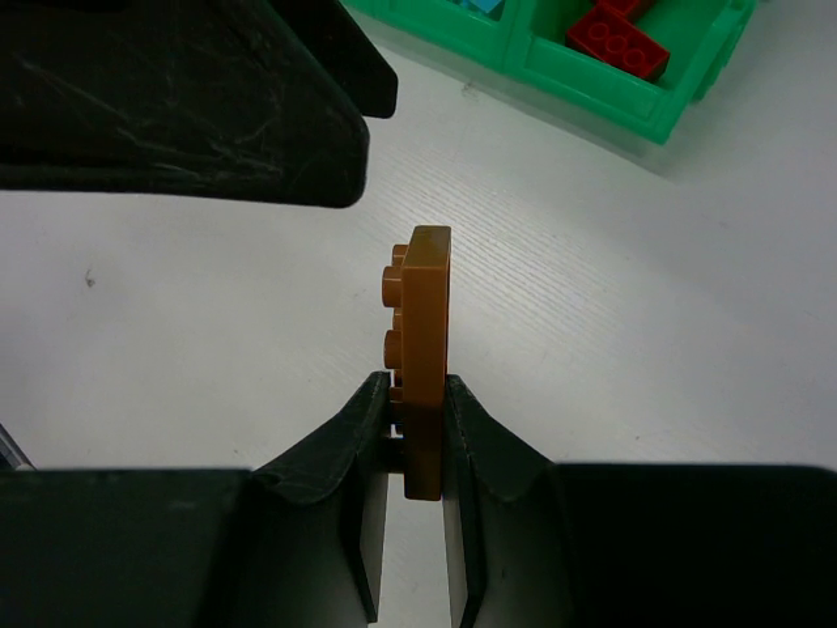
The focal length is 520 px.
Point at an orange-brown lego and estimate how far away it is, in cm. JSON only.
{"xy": [425, 343], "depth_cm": 11.2}
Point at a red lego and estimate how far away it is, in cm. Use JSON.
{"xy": [615, 38], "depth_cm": 33.6}
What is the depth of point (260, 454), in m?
0.356
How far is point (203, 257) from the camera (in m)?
0.414
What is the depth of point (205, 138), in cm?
6.8
